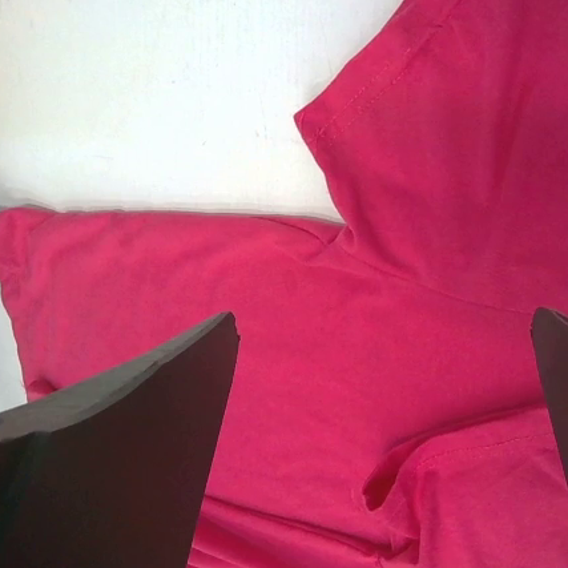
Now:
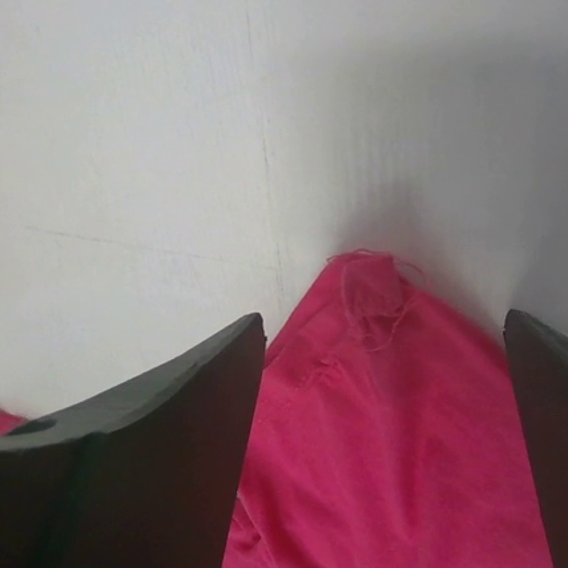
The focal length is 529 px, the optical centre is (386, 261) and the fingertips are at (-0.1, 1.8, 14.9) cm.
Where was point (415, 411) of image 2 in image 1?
[520, 48]
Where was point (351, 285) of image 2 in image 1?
out of view
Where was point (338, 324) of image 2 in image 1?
out of view
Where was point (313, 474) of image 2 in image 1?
[400, 161]
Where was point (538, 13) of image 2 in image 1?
out of view
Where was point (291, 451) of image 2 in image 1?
[384, 142]
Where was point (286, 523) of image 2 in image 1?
[368, 213]
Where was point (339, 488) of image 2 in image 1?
[426, 165]
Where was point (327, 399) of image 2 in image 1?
[432, 68]
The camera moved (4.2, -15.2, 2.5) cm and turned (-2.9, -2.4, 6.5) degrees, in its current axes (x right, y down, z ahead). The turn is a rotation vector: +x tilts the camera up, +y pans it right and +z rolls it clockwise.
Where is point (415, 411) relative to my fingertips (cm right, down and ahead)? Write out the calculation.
In image 1: (520, 48)
Lens distortion: small
With the camera's turn undone = (520, 48) rotated by (2.9, 2.4, -6.5) degrees = (520, -2)
Shift in y = -2 - 411 = -413 px
Pixels from centre = -2 - 261 = -263 px
Depth = (focal length * move down - pixels from centre * move ahead) / shift = (529 * (-15.2) - (-263) * 2.5) / (-413) = (-8040.8 - (-657.5)) / (-413) = -7383.3 / (-413) = 17.9 cm
Right of the camera = (x - centre x) * depth / focal length = (415 - 386) * 17.9 / 529 = 1.0 cm
Down from the camera = (y - centre y) * depth / focal length = (411 - 261) * 17.9 / 529 = 5.1 cm
From the fingertips = (right, down, depth) - fingertips = (1.0, 5.1, 17.9) - (-0.1, 1.8, 14.9) = (1.1, 3.3, 3.0) cm
Between the fingers? no
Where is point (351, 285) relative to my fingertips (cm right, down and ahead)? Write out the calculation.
In image 1: out of view, so can't triangulate
Depth by eye ~ 15.9 cm
Right of the camera = (x - centre x) * depth / focal length = (351 - 386) * 15.9 / 529 = -1.1 cm
Down from the camera = (y - centre y) * depth / focal length = (285 - 261) * 15.9 / 529 = 0.7 cm
From the fingertips = (right, down, depth) - fingertips = (-1.1, 0.7, 15.9) - (-0.1, 1.8, 14.9) = (-1.0, -1.1, 1.0) cm
Between the fingers? maybe
